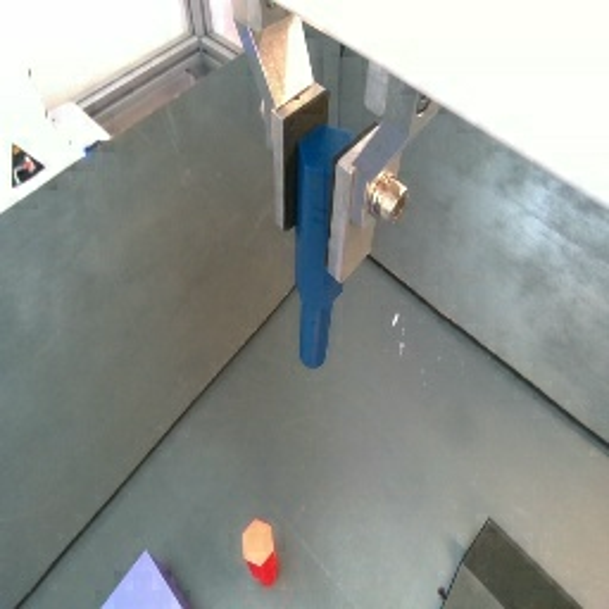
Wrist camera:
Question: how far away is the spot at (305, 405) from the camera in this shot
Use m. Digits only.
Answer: 0.405

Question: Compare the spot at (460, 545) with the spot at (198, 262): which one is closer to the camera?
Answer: spot at (460, 545)

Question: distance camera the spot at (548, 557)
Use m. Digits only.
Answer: 0.337

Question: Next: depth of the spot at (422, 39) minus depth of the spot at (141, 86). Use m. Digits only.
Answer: -0.674

